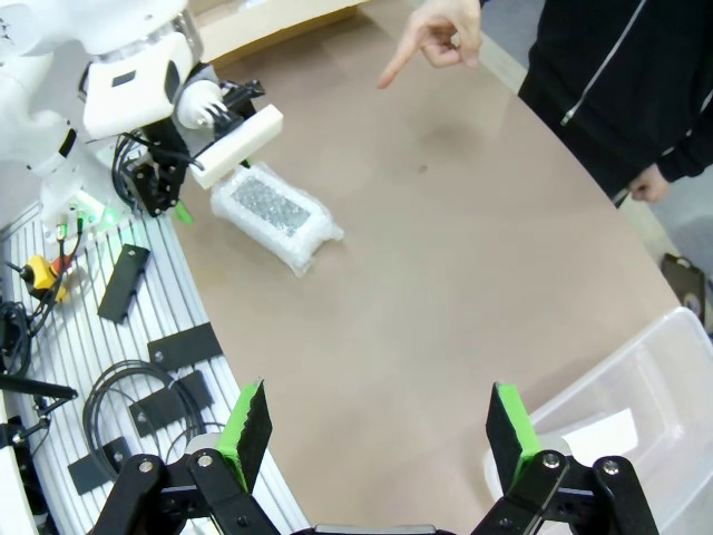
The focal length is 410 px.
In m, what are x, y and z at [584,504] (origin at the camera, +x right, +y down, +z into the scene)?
(0.059, 0.056, 0.079)

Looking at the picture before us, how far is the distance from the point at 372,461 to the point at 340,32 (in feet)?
2.461

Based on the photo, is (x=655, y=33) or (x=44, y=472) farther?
(x=44, y=472)

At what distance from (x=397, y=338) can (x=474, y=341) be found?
93 millimetres

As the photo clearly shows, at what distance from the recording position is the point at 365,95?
631 mm

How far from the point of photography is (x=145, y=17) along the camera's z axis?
0.212 m

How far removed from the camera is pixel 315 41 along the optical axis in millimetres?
705

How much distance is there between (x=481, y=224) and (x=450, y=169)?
0.097 metres

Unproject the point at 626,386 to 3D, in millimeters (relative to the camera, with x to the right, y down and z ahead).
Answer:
(343, 130, 408)

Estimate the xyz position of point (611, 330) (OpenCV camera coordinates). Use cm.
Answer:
(33.1, 6.3, 43.7)

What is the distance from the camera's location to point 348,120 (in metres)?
0.616

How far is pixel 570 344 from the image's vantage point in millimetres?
441

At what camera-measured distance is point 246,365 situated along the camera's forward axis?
19.68 inches

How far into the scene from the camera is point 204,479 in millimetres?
82

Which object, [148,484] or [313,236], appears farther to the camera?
[313,236]

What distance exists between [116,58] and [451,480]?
1.683ft

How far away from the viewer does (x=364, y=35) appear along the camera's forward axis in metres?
0.691

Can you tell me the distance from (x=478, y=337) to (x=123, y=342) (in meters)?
0.494

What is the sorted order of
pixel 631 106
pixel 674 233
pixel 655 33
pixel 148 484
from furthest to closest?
1. pixel 674 233
2. pixel 631 106
3. pixel 655 33
4. pixel 148 484

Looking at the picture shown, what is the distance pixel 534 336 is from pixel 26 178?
1051mm

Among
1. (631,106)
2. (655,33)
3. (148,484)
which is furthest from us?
(631,106)

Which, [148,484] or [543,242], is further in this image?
[543,242]

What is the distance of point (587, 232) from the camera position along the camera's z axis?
48.8cm
